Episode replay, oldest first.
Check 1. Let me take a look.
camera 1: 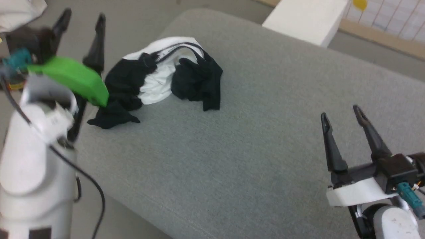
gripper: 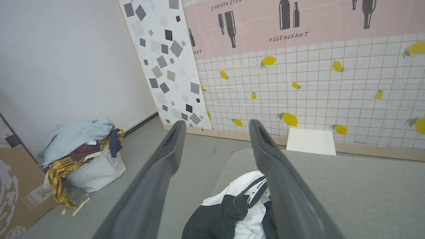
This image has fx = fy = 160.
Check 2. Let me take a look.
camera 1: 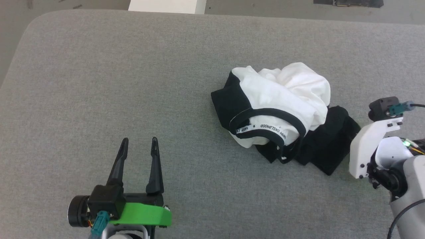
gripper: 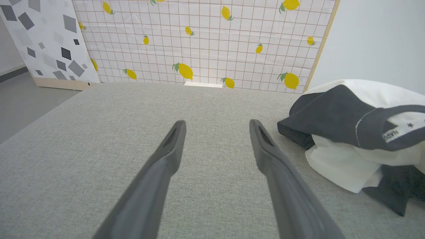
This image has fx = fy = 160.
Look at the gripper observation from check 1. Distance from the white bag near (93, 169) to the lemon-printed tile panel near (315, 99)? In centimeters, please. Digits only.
136.3
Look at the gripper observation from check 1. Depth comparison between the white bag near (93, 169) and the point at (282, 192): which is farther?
white bag near (93, 169)
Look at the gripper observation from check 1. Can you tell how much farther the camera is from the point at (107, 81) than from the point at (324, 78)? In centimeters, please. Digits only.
65.1
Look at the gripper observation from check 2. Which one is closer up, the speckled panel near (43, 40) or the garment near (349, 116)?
garment
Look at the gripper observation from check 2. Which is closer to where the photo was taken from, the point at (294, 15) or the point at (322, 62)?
point at (294, 15)
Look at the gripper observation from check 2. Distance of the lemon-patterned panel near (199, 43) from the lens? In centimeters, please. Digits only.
82.7
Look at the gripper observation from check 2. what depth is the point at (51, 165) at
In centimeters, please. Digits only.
20.9
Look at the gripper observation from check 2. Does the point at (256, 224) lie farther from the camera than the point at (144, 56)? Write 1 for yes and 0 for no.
0
